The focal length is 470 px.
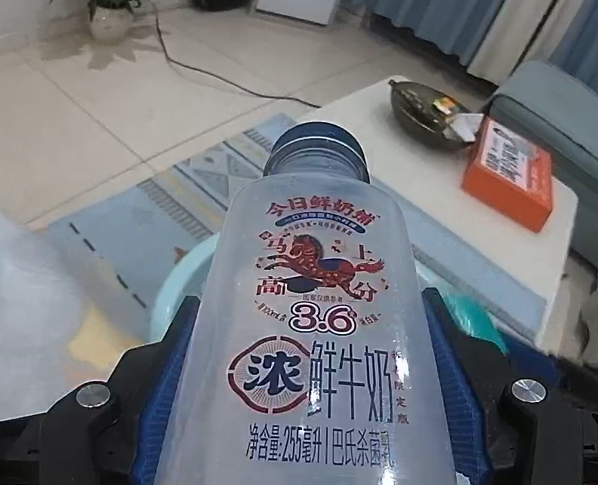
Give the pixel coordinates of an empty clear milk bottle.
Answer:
(313, 368)

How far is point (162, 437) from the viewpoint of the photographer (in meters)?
0.082

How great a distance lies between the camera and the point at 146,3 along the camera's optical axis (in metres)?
1.916

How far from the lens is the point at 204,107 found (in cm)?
163.8

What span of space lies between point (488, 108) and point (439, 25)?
44.33 inches

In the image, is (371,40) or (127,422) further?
(371,40)

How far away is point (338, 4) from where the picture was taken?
237.8 cm

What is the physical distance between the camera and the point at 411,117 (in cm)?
105.4

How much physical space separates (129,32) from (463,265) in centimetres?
178.3

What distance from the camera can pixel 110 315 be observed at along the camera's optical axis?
0.736ft

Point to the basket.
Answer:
(180,286)

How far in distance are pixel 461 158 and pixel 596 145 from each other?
0.813m

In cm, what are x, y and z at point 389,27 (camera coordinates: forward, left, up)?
(266.6, -57.3, 134.6)

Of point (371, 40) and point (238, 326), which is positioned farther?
point (371, 40)

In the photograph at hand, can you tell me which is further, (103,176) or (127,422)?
(103,176)

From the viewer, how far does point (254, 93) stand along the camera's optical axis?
1.799 m

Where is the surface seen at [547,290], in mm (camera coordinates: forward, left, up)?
(860, -507, -110)

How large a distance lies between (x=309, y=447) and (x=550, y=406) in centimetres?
4.5

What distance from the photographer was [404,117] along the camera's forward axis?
1.067m
